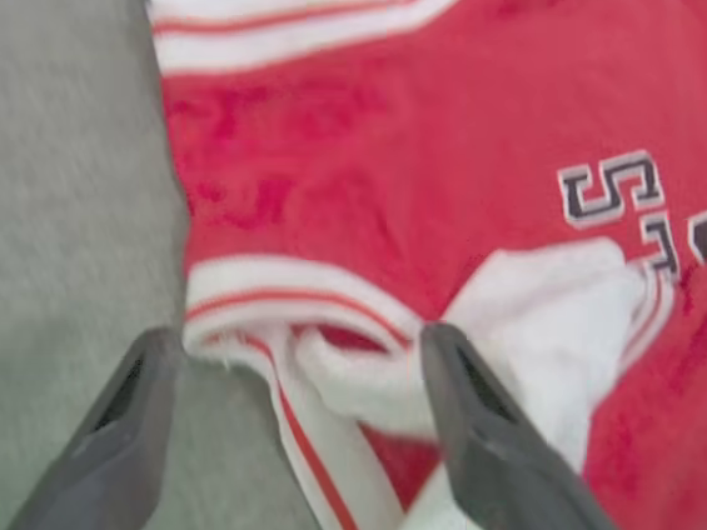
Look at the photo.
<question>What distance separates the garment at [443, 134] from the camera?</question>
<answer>21.4 centimetres</answer>
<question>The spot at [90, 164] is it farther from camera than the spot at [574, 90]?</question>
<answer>no</answer>
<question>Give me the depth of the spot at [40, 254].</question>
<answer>15.2 centimetres</answer>
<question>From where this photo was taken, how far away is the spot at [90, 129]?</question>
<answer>17.1 centimetres</answer>
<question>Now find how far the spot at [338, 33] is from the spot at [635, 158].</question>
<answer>13.7 centimetres</answer>
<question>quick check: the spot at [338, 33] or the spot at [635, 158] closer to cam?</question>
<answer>the spot at [338, 33]</answer>
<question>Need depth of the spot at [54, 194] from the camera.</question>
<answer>15.9 centimetres</answer>
